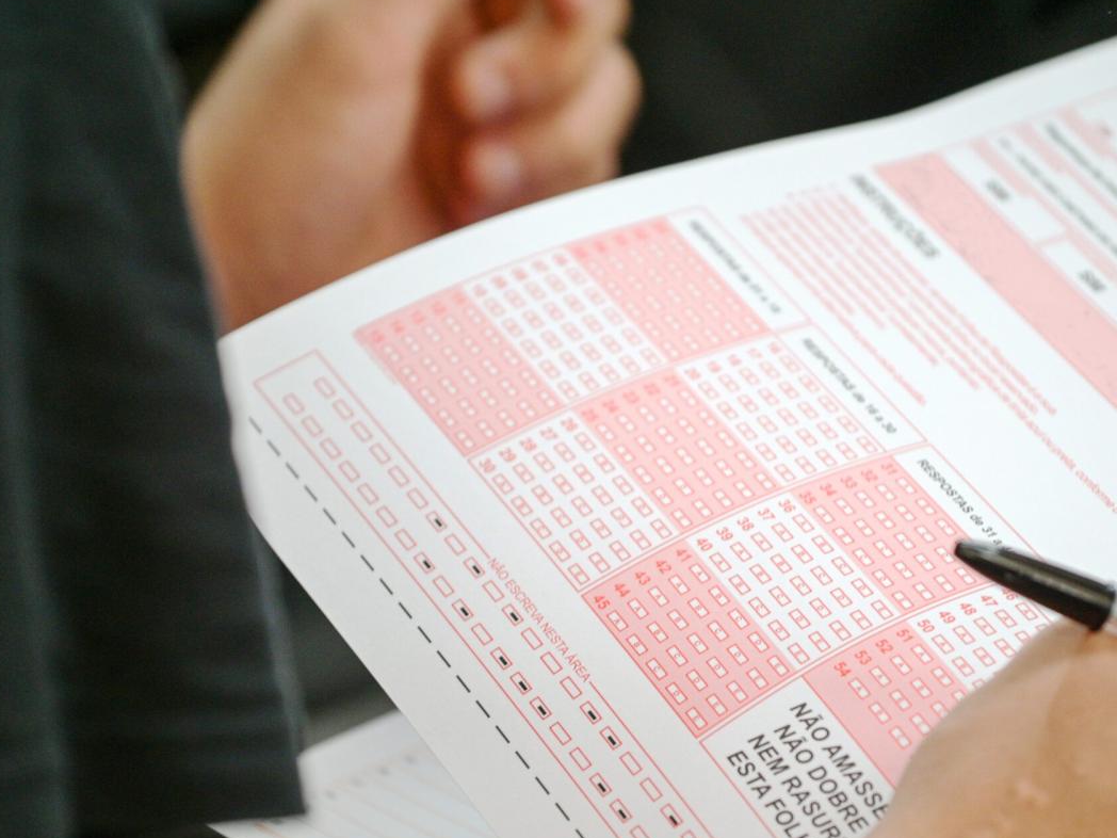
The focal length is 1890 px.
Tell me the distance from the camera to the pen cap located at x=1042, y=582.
48.1 centimetres

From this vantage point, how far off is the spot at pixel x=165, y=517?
40.4 centimetres

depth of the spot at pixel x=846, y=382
57.7 centimetres

